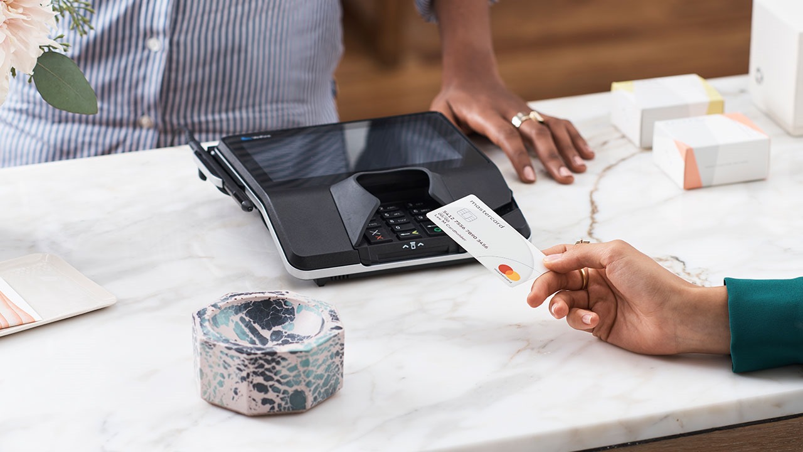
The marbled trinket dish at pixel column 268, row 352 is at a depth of 97.3 cm.
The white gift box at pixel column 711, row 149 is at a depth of 133.0 cm.
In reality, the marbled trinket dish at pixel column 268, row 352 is 10.7 cm wide.
